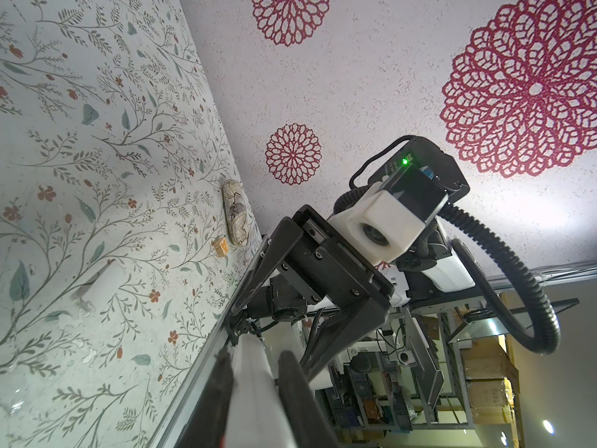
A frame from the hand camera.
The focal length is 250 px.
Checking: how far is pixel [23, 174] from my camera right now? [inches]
Approx. 8 inches.
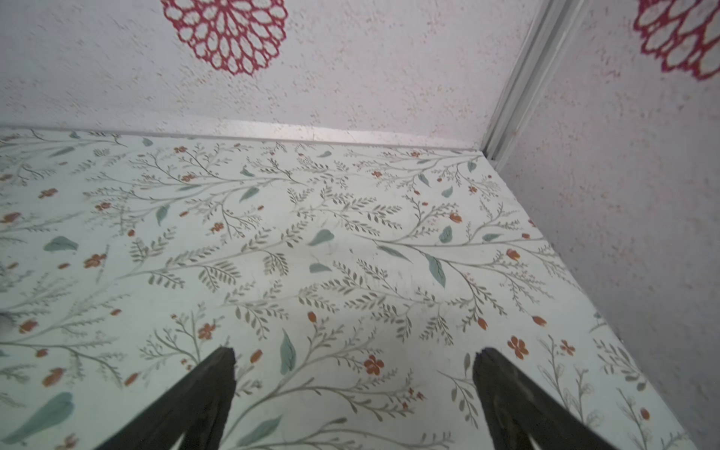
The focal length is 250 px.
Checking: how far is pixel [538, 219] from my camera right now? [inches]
Approx. 15 inches.
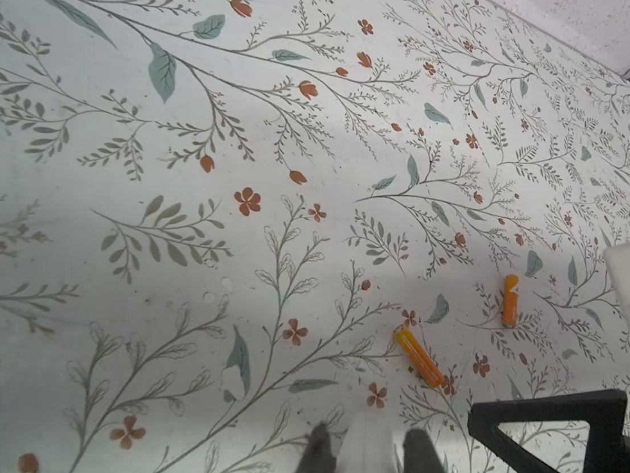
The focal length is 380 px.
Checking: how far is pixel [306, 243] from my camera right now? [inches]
Approx. 10 inches.
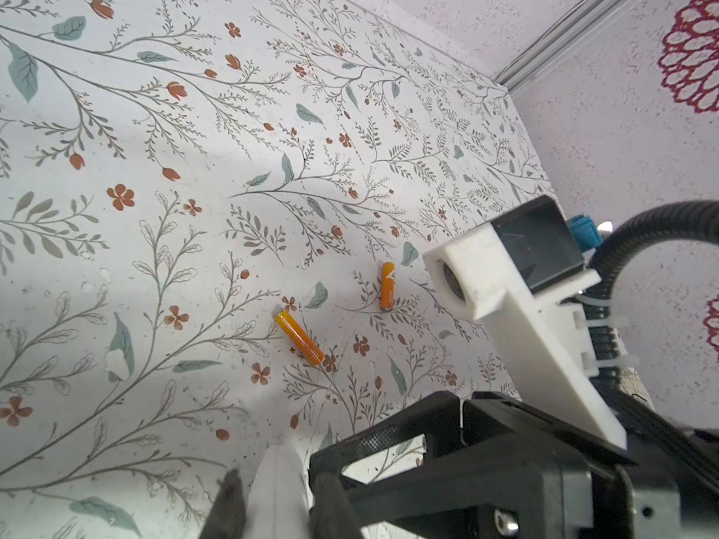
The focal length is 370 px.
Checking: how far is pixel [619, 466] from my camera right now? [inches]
Approx. 5 inches.
